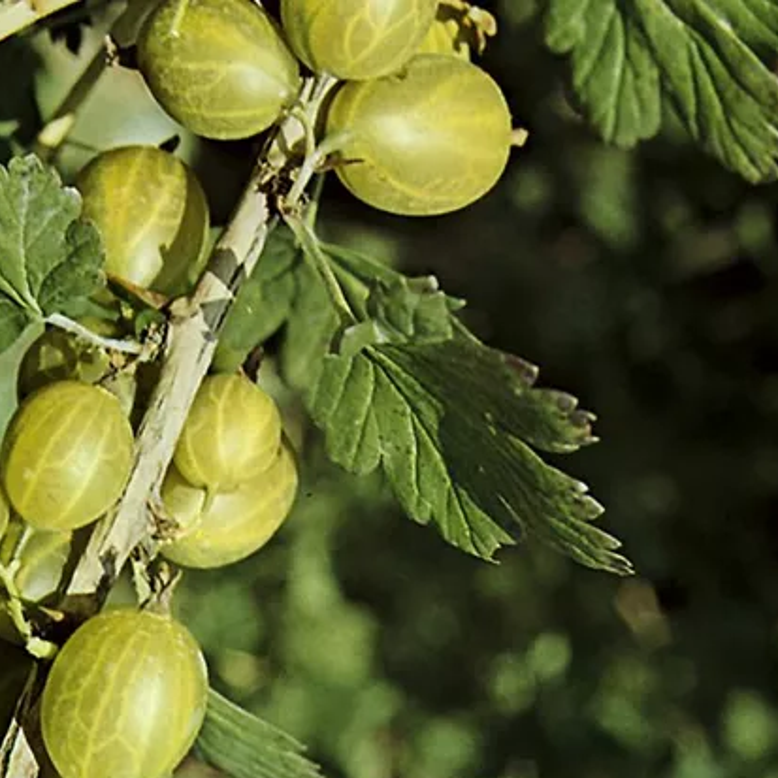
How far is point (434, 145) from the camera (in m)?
0.379
